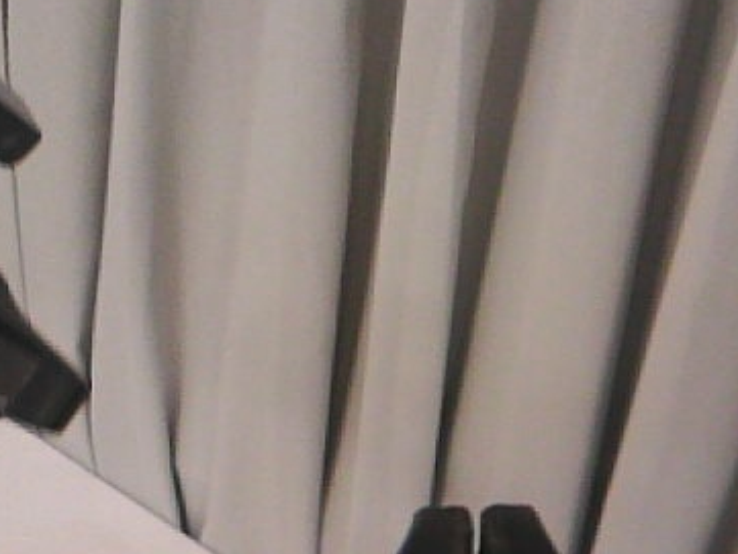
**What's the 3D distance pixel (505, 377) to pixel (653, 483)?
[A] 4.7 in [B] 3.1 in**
[A] 4.7 in

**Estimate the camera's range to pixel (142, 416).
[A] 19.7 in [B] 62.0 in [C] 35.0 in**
[C] 35.0 in

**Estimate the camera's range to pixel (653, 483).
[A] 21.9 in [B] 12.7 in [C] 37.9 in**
[A] 21.9 in

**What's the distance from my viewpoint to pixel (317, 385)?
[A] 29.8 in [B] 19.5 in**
[A] 29.8 in

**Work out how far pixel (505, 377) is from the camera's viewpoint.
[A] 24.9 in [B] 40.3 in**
[A] 24.9 in

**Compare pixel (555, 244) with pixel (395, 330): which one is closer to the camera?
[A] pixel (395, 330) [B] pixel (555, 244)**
[B] pixel (555, 244)

